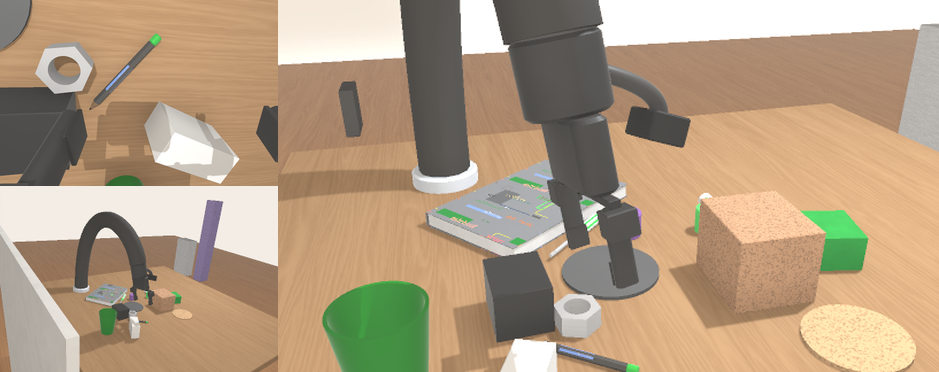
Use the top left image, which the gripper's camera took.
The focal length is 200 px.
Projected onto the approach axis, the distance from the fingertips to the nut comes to 7.5 cm.
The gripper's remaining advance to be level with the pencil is 9.1 cm.
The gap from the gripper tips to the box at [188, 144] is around 8.1 cm.
